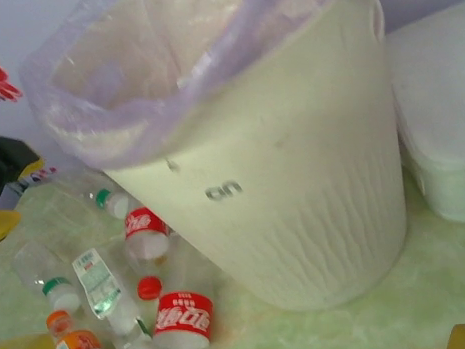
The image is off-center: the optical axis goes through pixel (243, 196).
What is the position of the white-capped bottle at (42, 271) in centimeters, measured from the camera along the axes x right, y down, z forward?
(-30.8, 11.4, 59.3)
